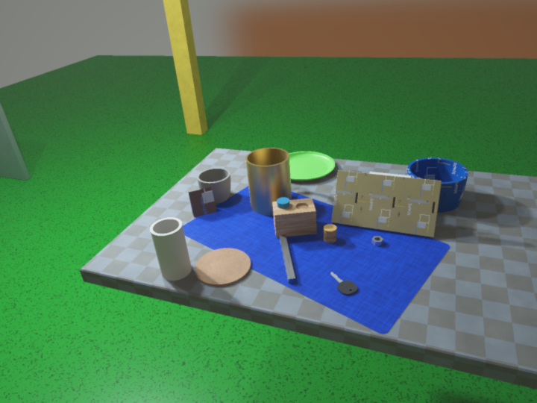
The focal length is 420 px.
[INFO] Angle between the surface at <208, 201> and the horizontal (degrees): 69 degrees
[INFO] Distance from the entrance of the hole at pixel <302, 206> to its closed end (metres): 0.005m
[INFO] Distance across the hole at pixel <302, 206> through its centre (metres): 0.023m
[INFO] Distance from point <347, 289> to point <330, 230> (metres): 0.124m
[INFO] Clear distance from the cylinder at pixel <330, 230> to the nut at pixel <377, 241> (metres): 0.059m
